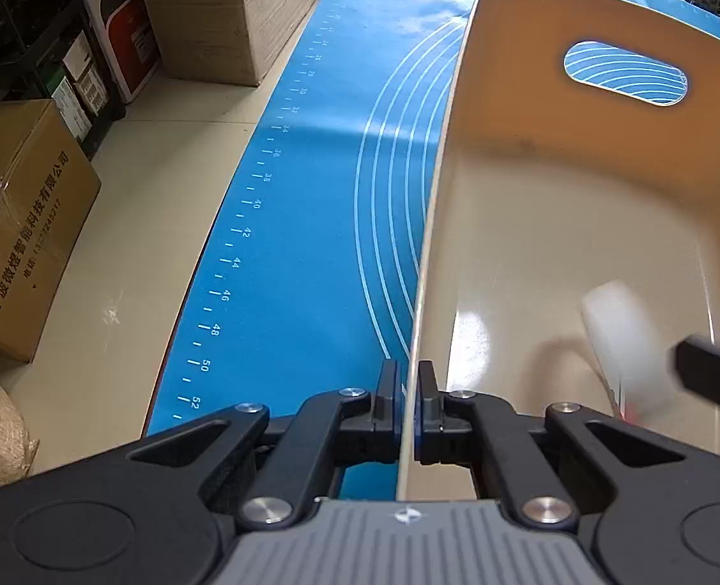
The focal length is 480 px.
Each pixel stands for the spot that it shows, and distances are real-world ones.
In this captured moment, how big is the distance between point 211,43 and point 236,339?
2.734 ft

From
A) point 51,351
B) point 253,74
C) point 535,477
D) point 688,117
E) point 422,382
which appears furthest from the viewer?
point 253,74

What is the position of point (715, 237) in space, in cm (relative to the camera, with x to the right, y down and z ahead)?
(22.4, -3.1, 24.0)

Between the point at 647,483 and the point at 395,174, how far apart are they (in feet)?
0.785

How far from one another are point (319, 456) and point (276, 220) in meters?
0.200

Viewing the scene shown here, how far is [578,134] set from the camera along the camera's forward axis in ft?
0.856

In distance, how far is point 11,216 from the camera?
58.2 cm

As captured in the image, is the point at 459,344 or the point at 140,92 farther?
the point at 140,92

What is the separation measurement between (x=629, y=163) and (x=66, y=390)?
800 mm

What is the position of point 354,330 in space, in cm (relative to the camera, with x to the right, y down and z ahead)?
(-0.3, 1.9, 23.5)

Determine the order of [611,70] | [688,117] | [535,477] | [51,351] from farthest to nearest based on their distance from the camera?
[51,351], [611,70], [688,117], [535,477]

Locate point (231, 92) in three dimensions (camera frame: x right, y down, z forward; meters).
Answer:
(-0.280, -0.415, 0.924)

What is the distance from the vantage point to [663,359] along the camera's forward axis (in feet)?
0.712

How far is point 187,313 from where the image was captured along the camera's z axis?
23.8cm

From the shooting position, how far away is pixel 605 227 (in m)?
0.255

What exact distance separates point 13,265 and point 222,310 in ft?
1.967

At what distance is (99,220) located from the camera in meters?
0.792

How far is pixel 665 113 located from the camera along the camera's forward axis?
0.229 m

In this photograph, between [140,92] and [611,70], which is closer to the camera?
[611,70]

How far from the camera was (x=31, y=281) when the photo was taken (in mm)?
655

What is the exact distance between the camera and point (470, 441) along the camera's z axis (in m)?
0.093

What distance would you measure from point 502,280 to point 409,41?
0.695ft

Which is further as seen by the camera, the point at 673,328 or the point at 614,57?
the point at 614,57
